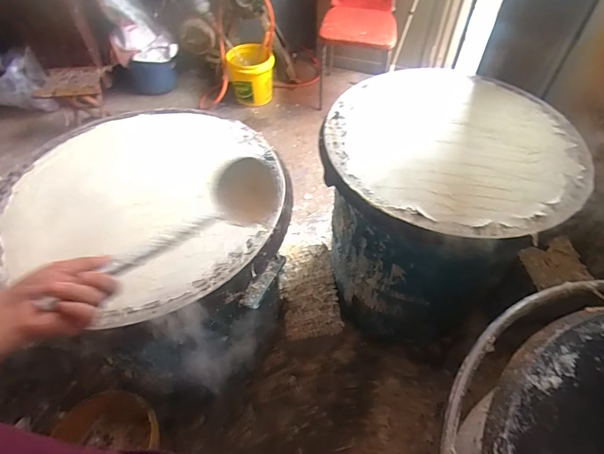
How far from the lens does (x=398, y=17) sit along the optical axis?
2132mm

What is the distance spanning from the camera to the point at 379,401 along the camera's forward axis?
1.230 meters

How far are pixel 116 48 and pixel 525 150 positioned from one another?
216.6 cm

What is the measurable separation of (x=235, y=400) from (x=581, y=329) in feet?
3.385

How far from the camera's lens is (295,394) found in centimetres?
125.5

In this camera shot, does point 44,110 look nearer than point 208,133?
No

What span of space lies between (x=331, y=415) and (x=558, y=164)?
100.4 centimetres

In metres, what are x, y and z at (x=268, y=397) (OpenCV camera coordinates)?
(-0.114, 0.583, 1.249)

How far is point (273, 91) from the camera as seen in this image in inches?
91.58

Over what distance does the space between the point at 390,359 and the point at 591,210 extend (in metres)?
0.787

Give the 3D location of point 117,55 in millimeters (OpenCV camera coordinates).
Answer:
(-1051, -975, 2132)

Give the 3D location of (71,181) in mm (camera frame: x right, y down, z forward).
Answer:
(-535, -105, 872)

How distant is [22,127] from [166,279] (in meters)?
2.058

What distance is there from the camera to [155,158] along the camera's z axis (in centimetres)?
93.0

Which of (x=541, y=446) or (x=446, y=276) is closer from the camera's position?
(x=541, y=446)

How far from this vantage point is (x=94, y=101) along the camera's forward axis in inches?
81.69

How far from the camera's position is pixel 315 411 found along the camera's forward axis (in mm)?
1226

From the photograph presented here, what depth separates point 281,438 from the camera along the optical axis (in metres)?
1.177

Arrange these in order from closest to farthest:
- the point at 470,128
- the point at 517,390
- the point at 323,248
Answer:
the point at 517,390, the point at 470,128, the point at 323,248

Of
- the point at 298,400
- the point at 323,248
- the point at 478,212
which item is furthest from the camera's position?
the point at 323,248

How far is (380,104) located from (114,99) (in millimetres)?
2146

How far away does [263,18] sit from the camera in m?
2.140

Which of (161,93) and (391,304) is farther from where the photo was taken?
(161,93)
